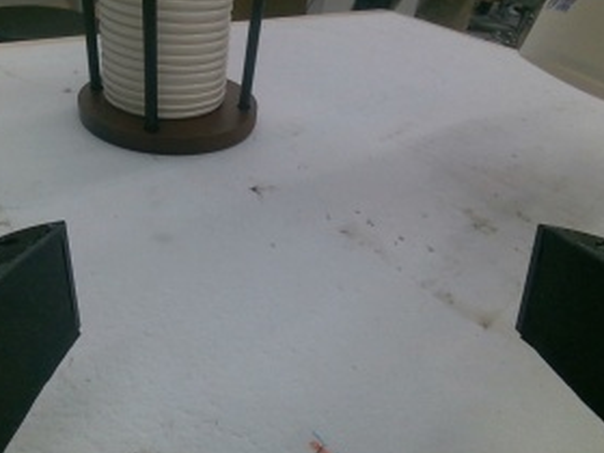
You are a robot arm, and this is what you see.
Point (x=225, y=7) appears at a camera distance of 241 mm.
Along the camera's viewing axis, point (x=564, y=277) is 90 mm out.
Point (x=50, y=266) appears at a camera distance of 80 mm.
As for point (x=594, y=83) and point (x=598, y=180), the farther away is point (x=598, y=180).
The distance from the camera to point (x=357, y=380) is 151 mm.
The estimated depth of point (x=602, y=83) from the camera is 206 mm.
